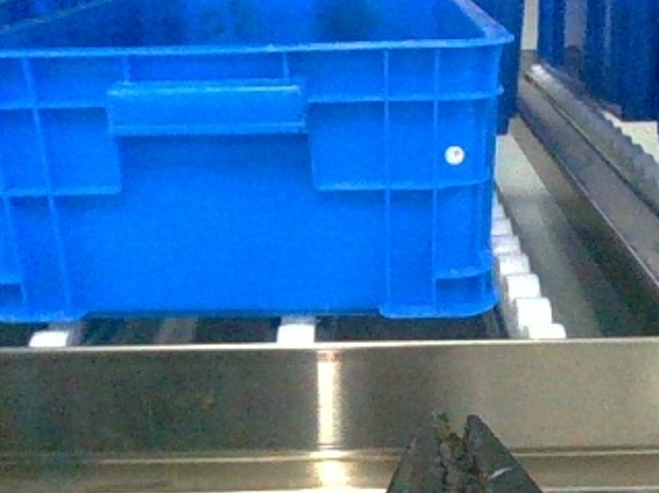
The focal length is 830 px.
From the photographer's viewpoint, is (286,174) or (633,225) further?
(633,225)

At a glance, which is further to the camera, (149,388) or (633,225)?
(633,225)

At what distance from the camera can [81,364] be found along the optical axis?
445mm

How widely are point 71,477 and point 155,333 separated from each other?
99mm

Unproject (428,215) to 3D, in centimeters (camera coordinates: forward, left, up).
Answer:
(46.3, -5.6, 1.7)

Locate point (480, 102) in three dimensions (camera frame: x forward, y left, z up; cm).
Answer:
(43.9, -8.1, 7.7)

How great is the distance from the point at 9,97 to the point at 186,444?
211 millimetres

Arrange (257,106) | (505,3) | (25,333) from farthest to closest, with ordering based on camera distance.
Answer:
(505,3) > (25,333) > (257,106)

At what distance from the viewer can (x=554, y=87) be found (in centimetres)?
105.0

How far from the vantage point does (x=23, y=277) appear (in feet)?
1.60

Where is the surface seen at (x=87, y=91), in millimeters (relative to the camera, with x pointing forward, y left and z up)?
(443, 127, 82)

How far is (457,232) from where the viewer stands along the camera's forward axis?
0.47 m

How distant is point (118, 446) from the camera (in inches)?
18.32

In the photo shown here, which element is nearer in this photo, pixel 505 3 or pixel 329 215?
pixel 329 215

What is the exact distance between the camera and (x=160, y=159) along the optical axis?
45.6 cm

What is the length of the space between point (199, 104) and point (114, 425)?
0.18 m

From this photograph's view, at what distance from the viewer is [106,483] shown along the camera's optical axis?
0.46m

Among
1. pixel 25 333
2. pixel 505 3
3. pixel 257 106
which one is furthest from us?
pixel 505 3

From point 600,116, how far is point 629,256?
1.419 feet

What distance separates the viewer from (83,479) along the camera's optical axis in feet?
1.53

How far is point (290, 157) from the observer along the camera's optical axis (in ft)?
1.48

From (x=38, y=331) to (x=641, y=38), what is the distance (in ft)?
2.26

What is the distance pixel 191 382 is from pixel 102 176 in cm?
12.4
